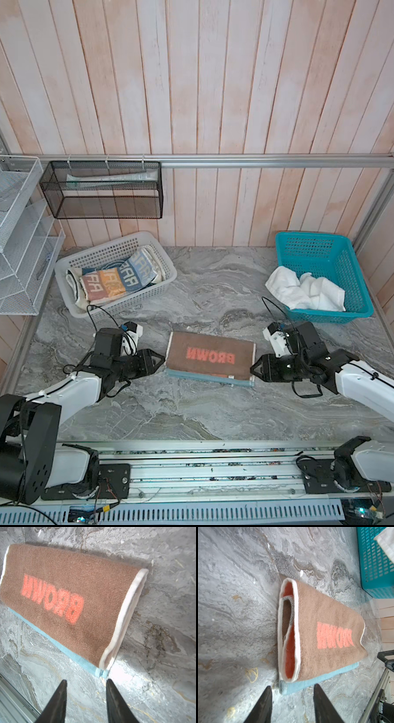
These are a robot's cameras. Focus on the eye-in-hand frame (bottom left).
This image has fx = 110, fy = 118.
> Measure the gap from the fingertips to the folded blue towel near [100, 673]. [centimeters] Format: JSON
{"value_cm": 5.5}
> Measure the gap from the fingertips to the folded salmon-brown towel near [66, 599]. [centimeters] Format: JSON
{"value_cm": 10.3}
